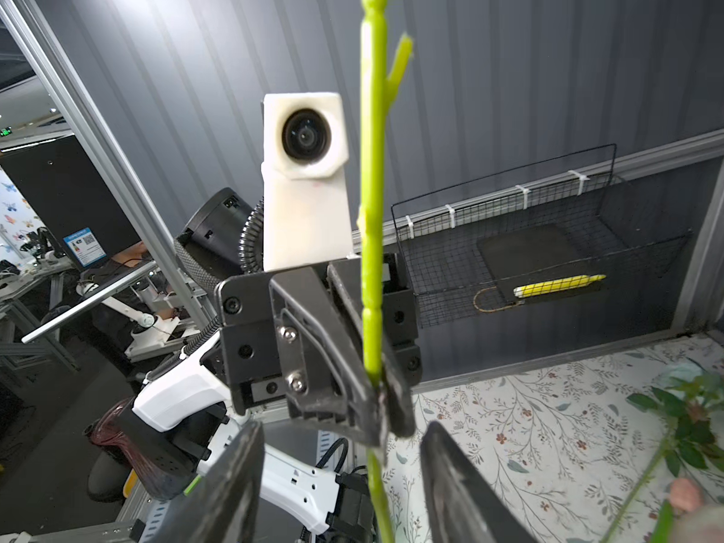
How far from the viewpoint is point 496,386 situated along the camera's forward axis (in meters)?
0.68

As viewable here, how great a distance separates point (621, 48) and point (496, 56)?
183mm

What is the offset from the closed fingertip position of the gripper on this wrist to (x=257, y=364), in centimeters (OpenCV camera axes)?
(-4.5, -0.5, 5.4)

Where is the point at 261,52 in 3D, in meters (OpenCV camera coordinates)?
(-0.149, -0.303, 0.434)

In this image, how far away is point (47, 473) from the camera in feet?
5.68

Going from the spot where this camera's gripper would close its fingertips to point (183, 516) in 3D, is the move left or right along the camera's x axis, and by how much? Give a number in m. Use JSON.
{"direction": "left", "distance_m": 0.028}

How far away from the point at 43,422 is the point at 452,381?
2984 mm

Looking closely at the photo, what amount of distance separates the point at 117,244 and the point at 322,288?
73.1cm

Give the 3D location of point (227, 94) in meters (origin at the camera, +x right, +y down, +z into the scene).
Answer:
(-0.210, -0.257, 0.455)

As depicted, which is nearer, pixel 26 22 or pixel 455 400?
pixel 26 22

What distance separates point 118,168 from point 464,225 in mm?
603

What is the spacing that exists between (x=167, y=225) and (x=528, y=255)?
0.65 meters

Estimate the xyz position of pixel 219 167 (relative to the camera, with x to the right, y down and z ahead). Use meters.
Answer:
(-0.246, -0.168, 0.504)

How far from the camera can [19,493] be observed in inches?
65.50

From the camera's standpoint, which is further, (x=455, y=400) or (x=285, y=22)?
(x=455, y=400)

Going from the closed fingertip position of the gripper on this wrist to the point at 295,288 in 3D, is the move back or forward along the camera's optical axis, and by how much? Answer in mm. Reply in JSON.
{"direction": "forward", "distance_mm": 25}

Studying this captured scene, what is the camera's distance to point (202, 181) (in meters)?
0.51

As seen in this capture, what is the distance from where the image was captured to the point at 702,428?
0.52 meters

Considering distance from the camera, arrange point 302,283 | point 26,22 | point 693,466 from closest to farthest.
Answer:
point 302,283 → point 26,22 → point 693,466

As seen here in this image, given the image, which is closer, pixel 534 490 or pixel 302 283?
pixel 302 283

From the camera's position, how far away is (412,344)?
167mm

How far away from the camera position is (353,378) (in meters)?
0.08

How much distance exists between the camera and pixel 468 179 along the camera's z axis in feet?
1.80

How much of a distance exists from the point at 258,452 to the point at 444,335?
26.83 inches

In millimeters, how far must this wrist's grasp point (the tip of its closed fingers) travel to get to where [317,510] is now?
418

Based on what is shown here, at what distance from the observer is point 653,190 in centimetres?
57.6

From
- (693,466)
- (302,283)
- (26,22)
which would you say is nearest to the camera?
(302,283)
